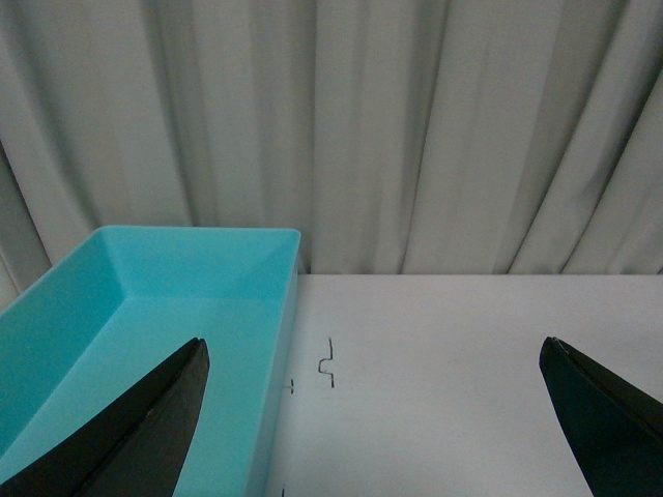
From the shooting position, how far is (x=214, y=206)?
516 mm

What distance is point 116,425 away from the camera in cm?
6.9

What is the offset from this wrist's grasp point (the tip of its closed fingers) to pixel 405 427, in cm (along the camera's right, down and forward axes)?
(5.9, 13.5, 27.1)

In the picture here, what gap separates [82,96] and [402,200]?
377 mm

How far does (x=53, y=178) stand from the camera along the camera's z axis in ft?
1.557

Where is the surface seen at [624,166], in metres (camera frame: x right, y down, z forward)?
(0.342, -0.103, 0.477)

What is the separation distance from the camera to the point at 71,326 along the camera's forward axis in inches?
16.87

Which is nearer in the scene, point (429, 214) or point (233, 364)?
point (233, 364)

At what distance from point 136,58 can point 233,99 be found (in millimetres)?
99

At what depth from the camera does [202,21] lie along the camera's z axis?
0.391 meters

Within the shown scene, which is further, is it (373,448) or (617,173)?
(617,173)

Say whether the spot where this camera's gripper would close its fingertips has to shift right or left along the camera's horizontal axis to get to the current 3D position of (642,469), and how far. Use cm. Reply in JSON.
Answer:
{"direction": "right", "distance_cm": 4.6}

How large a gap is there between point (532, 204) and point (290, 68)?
33.9 centimetres

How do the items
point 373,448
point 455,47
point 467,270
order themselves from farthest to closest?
point 467,270, point 455,47, point 373,448

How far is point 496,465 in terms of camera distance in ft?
1.117

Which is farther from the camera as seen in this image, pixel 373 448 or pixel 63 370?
pixel 63 370

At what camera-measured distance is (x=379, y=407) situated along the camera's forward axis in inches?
15.41

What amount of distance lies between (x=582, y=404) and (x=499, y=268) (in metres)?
0.532

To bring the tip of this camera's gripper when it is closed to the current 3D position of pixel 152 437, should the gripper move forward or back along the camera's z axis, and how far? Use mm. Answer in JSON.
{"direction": "back", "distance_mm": 27}

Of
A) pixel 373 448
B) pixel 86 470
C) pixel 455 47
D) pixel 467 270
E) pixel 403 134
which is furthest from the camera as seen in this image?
pixel 467 270

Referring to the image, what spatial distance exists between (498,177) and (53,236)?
56.4cm

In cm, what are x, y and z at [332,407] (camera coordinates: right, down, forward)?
(0.1, 14.5, 39.1)

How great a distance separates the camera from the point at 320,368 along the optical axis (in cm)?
43.4

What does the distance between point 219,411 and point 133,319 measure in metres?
0.186

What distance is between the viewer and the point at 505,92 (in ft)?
1.396

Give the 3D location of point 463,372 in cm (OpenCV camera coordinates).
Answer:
(13.8, 12.3, 43.1)

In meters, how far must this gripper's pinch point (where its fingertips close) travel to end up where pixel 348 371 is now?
0.345
